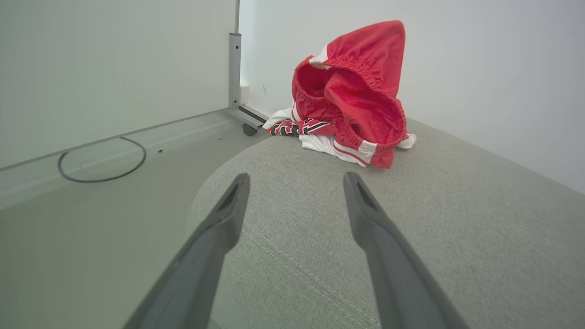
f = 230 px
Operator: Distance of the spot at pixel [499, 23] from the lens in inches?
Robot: 20.4 in
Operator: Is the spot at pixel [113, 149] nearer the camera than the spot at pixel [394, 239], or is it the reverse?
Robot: the spot at pixel [394, 239]
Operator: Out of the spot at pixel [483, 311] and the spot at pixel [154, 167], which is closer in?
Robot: the spot at pixel [483, 311]
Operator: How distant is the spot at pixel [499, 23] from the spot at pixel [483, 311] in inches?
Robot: 25.8 in
